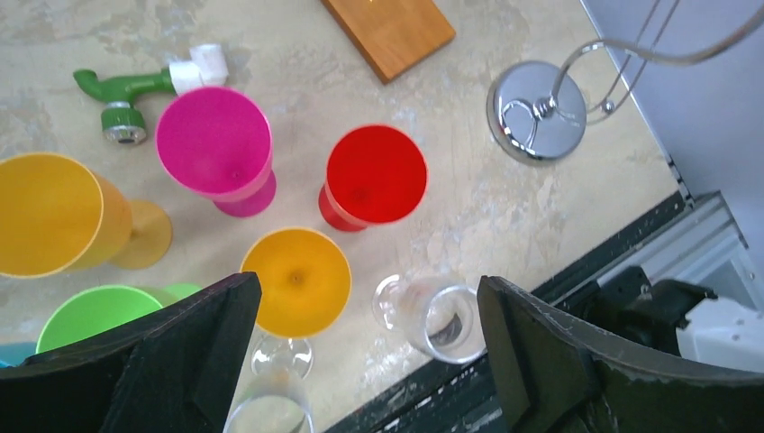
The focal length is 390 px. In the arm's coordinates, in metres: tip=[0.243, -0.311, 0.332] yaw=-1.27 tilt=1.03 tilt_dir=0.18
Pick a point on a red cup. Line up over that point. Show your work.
Red cup: pixel (372, 191)
Going straight down, the gripper lands at: (330, 285)
Offset right in the picture ≈ 0.042 m
Offset up in the picture ≈ 0.095 m
Picture right, in the arm's axes = (cos(yaw), sin(yaw)) = (cos(-1.27), sin(-1.27)) = (0.296, -0.955)
Picture up, in the arm's axes = (-sin(yaw), cos(yaw)) = (0.955, 0.296)
Move = offset right * picture right + offset up * picture up = 0.042 * (0.296, -0.955) + 0.095 * (0.955, 0.296) = (0.103, -0.012) m
Target = tip + move = (0.243, -0.311) + (0.103, -0.012) = (0.346, -0.323) m
Length of the move = sqrt(0.103^2 + (-0.012)^2) = 0.104 m
Lined up before the move (within 0.02 m)? 0.104 >= 0.02, so no
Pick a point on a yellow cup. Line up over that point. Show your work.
Yellow cup: pixel (298, 262)
Going straight down, the gripper lands at: (330, 285)
Offset right in the picture ≈ -0.028 m
Offset up in the picture ≈ 0.022 m
Picture right, in the arm's axes = (cos(yaw), sin(yaw)) = (cos(-1.27), sin(-1.27)) = (0.296, -0.955)
Picture up, in the arm's axes = (-sin(yaw), cos(yaw)) = (0.955, 0.296)
Move = offset right * picture right + offset up * picture up = -0.028 * (0.296, -0.955) + 0.022 * (0.955, 0.296) = (0.013, 0.033) m
Target = tip + move = (0.243, -0.311) + (0.013, 0.033) = (0.256, -0.278) m
Length of the move = sqrt(0.013^2 + 0.033^2) = 0.035 m
Lined up before the move (within 0.02 m)? 0.035 >= 0.02, so no
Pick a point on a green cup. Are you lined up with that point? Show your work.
Green cup: pixel (107, 306)
Going straight down, the gripper lands at: (330, 285)
Offset right in the picture ≈ -0.157 m
Offset up in the picture ≈ -0.017 m
Picture right, in the arm's axes = (cos(yaw), sin(yaw)) = (cos(-1.27), sin(-1.27)) = (0.296, -0.955)
Picture up, in the arm's axes = (-sin(yaw), cos(yaw)) = (0.955, 0.296)
Move = offset right * picture right + offset up * picture up = -0.157 * (0.296, -0.955) + (-0.017) * (0.955, 0.296) = (-0.063, 0.145) m
Target = tip + move = (0.243, -0.311) + (-0.063, 0.145) = (0.180, -0.166) m
Length of the move = sqrt((-0.063)^2 + 0.145^2) = 0.158 m
Lined up (within 0.02 m)? 0.158 >= 0.02, so no
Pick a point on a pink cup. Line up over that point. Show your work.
Pink cup: pixel (213, 128)
Going straight down, the gripper lands at: (330, 285)
Offset right in the picture ≈ -0.106 m
Offset up in the picture ≈ 0.132 m
Picture right, in the arm's axes = (cos(yaw), sin(yaw)) = (cos(-1.27), sin(-1.27)) = (0.296, -0.955)
Picture up, in the arm's axes = (-sin(yaw), cos(yaw)) = (0.955, 0.296)
Move = offset right * picture right + offset up * picture up = -0.106 * (0.296, -0.955) + 0.132 * (0.955, 0.296) = (0.095, 0.140) m
Target = tip + move = (0.243, -0.311) + (0.095, 0.140) = (0.338, -0.171) m
Length of the move = sqrt(0.095^2 + 0.140^2) = 0.169 m
Lined up before the move (within 0.02 m)? 0.169 >= 0.02, so no
